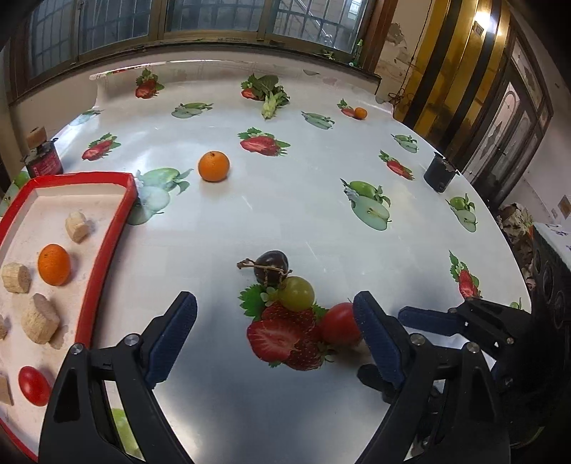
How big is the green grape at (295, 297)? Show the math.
True size ~ 2.5 cm
Edge pixels: (288, 309), (306, 280)
Size in pixels = sqrt((306 - 288)**2 + (309 - 280)**2) = 34 px
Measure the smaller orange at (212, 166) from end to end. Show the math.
True size ~ 3.6 cm
Edge pixels: (197, 166), (230, 166)
Size in pixels = 230 - 197 = 33 px
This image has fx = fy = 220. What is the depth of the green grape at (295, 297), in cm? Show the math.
Distance from the camera = focal length * true size / size in pixels = 220 * 2.5 / 34 = 16.2 cm
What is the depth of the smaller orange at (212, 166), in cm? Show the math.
Distance from the camera = focal length * true size / size in pixels = 220 * 3.6 / 33 = 24.0 cm
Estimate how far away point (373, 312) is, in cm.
8.9
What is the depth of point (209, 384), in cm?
11.7
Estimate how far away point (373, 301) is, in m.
0.097
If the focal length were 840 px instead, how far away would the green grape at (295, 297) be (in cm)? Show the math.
Distance from the camera = focal length * true size / size in pixels = 840 * 2.5 / 34 = 61.8 cm
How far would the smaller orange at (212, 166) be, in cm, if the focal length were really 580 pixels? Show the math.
Distance from the camera = focal length * true size / size in pixels = 580 * 3.6 / 33 = 63.3 cm
